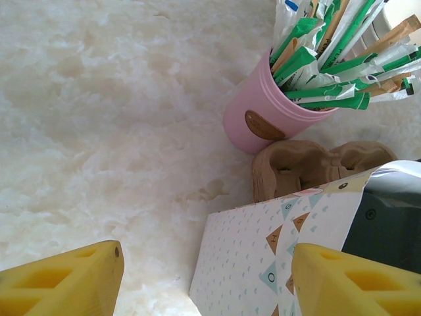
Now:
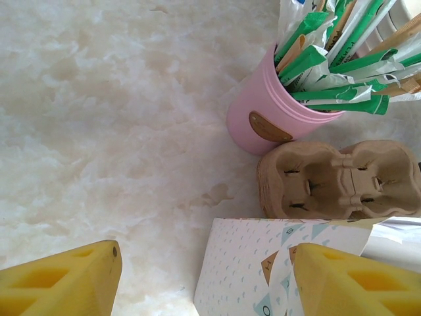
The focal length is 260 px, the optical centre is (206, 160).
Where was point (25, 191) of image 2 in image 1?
[29, 181]
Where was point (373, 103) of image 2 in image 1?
[356, 99]
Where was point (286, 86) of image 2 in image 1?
[280, 86]
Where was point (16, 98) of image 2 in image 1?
[23, 92]
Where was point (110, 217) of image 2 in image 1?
[110, 208]
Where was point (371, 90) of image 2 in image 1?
[355, 88]
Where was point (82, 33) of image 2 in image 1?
[88, 34]
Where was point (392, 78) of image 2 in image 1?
[373, 78]
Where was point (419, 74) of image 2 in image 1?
[396, 76]
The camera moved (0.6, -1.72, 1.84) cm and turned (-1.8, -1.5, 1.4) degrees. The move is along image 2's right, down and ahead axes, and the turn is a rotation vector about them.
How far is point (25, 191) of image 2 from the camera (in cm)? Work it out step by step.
Match in image 1: (29, 181)
Lens distortion: small
Corrected for the turn = (29, 181) rotated by (1.8, 1.5, -1.4) degrees = (40, 177)
Shift in x = 40 - 25 = 15 px
Pixels from centre = 40 - 206 = -166 px
Depth = (focal length × move right - pixels from centre × move ahead) / shift = (260 × 0.6 - (-166) × 1.84) / 15 = (156 - (-305.44)) / 15 = 461.44 / 15 = 30.8 cm
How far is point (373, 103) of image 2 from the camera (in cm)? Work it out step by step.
Match in image 1: (356, 99)
Lens distortion: small
Corrected for the turn = (356, 99) rotated by (1.8, 1.5, -1.4) degrees = (365, 85)
Shift in y = 85 - 103 = -18 px
Pixels from centre = 85 - 160 = -75 px
Depth = (focal length × move down - pixels from centre × move ahead) / shift = (260 × (-1.72) - (-75) × 1.84) / (-18) = (-447.2 - (-138)) / (-18) = -309.2 / (-18) = 17.2 cm
